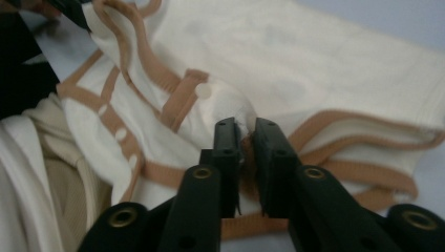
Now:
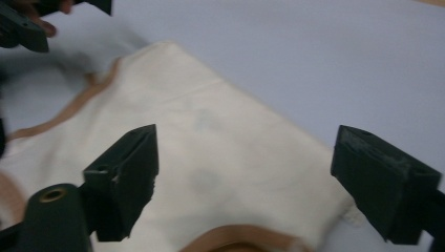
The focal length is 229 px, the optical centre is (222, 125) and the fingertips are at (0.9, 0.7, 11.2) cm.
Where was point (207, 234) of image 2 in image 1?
[308, 122]
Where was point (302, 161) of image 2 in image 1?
[399, 62]
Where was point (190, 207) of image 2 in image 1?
[279, 111]
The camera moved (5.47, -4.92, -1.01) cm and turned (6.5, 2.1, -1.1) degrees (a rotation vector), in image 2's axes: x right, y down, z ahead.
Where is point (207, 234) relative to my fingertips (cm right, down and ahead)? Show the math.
Match in image 1: (308, 122)
Lens distortion: small
With the camera's turn undone = (308, 122) rotated by (-6.5, -2.1, 1.1) degrees = (299, 149)
Disparity in x = 299 - 207 = 92 px
Pixels from centre = 299 - 222 = 77 px
Depth = (focal length * move right - pixels from centre * move ahead) / disparity = (229 * 5.47 - 77 * (-1.01)) / 92 = (1252.63 - (-77.77)) / 92 = 1330.4 / 92 = 14.5 cm
Right of the camera = (x - centre x) * depth / focal length = (207 - 222) * 14.5 / 229 = -0.9 cm
Down from the camera = (y - centre y) * depth / focal length = (234 - 125) * 14.5 / 229 = 6.9 cm
From the fingertips = (right, down, depth) - fingertips = (-0.9, 6.9, 14.5) - (0.9, 0.7, 11.2) = (-1.8, 6.2, 3.3) cm
Between the fingers? no
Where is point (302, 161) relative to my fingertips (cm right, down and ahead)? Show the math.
Match in image 1: (399, 62)
Lens distortion: small
With the camera's turn undone = (399, 62) rotated by (-6.5, -2.1, 1.1) degrees = (383, 94)
Disparity in x = 383 - 302 = 81 px
Pixels from centre = 383 - 222 = 161 px
Depth = (focal length * move right - pixels from centre * move ahead) / disparity = (229 * 5.47 - 161 * (-1.01)) / 81 = (1252.63 - (-162.61)) / 81 = 1415.24 / 81 = 17.5 cm
Right of the camera = (x - centre x) * depth / focal length = (302 - 222) * 17.5 / 229 = 6.1 cm
Down from the camera = (y - centre y) * depth / focal length = (161 - 125) * 17.5 / 229 = 2.8 cm
From the fingertips = (right, down, depth) - fingertips = (6.1, 2.8, 17.5) - (0.9, 0.7, 11.2) = (5.2, 2.1, 6.3) cm
Between the fingers? no
